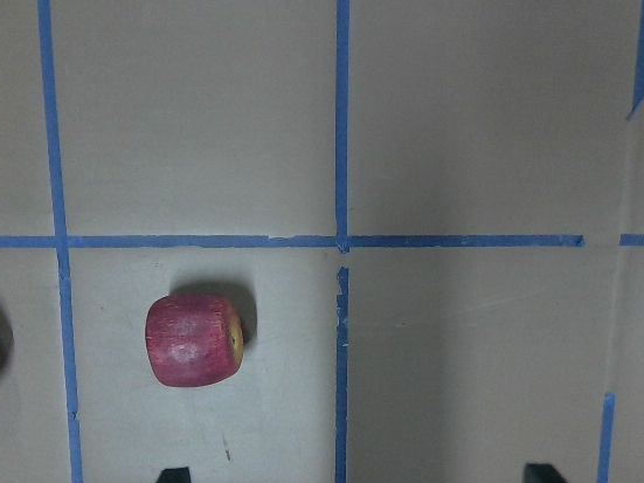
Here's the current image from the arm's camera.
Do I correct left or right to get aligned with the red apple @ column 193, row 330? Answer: Should be left.
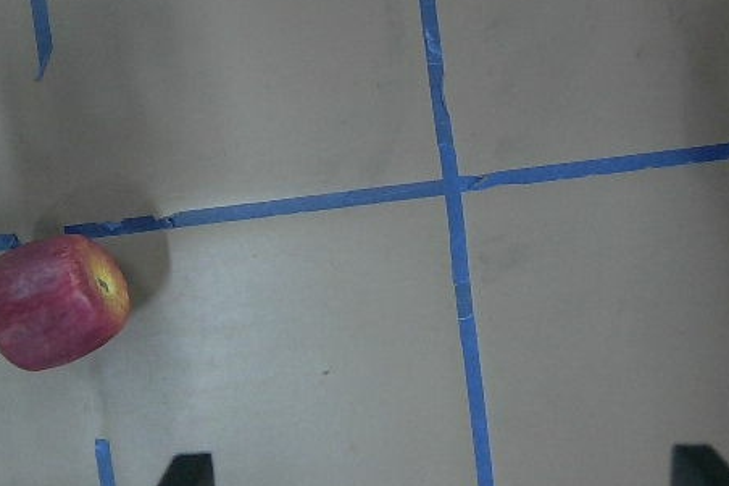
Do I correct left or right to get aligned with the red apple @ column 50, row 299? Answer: Should be left.
